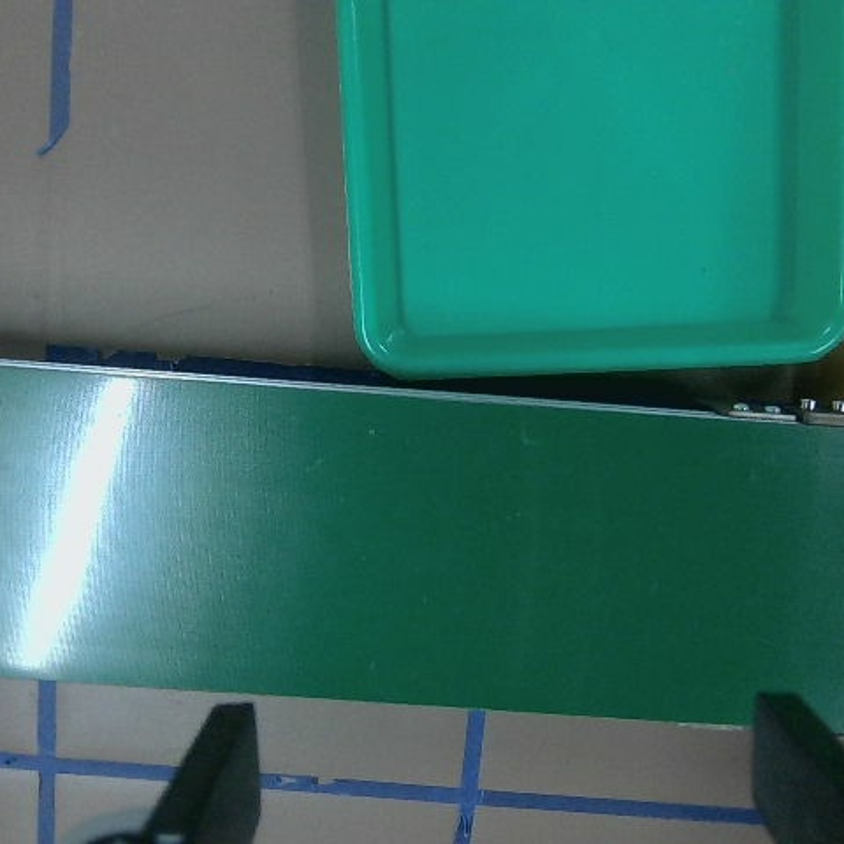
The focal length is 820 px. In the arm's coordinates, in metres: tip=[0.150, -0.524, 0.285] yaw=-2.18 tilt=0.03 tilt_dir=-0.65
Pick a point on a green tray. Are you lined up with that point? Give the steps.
Green tray: pixel (595, 185)
Where the gripper would land: (466, 507)
Error right in the picture ≈ 0.072 m
Error up in the picture ≈ 0.155 m
Picture right, in the arm's axes = (cos(yaw), sin(yaw)) = (cos(-2.18), sin(-2.18)) = (-0.572, -0.820)
Picture up, in the arm's axes = (-sin(yaw), cos(yaw)) = (0.820, -0.572)
Move = error right × picture right + error up × picture up = 0.072 × (-0.572, -0.820) + 0.155 × (0.820, -0.572) = (0.086, -0.148) m
New position = tip + move = (0.150, -0.524) + (0.086, -0.148) = (0.236, -0.672) m
Length of the move = √(0.086² + (-0.148)²) = 0.171 m
Lined up (within 0.02 m)? 0.171 ≥ 0.02, so no
